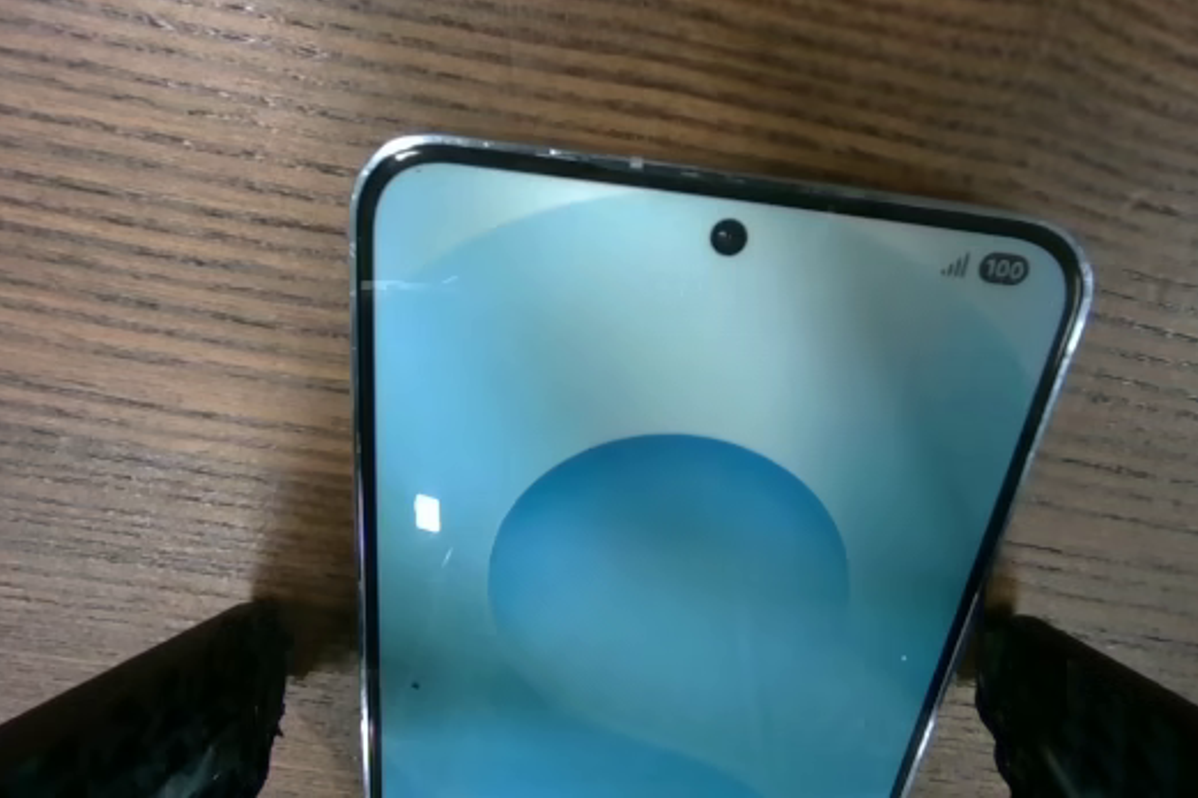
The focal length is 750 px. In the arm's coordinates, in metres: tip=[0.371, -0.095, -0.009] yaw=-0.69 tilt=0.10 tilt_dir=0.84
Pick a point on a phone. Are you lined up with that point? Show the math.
Phone: pixel (707, 373)
Where the gripper would land: (637, 650)
Error right in the picture ~ 0.007 m
Error up in the picture ~ 0.038 m
Picture right, in the arm's axes = (cos(yaw), sin(yaw)) = (cos(-0.69), sin(-0.69)) = (0.771, -0.637)
Picture up, in the arm's axes = (-sin(yaw), cos(yaw)) = (0.637, 0.771)
Move = error right * picture right + error up * picture up = 0.007 * (0.771, -0.637) + 0.038 * (0.637, 0.771) = (0.030, 0.025) m
Target = tip + move = (0.371, -0.095) + (0.030, 0.025) = (0.401, -0.070) m
Distance to move = sqrt(0.030**2 + 0.025**2) = 0.039 m
Lined up (within 0.02 m)? 0.039 >= 0.02, so no
